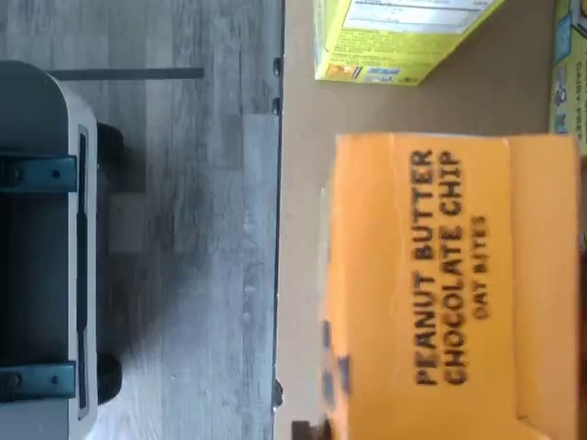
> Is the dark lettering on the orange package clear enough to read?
Yes, it's slightly soft but still readable.
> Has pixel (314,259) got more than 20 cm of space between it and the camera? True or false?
true
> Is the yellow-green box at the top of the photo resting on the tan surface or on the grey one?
Tan
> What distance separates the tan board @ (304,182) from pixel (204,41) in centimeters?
approximately 81.1 cm
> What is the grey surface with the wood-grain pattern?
It's a floor with a wood-plank look.
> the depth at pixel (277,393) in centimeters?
approximately 26.3 cm
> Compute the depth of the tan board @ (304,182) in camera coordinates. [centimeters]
approximately 26.1 cm
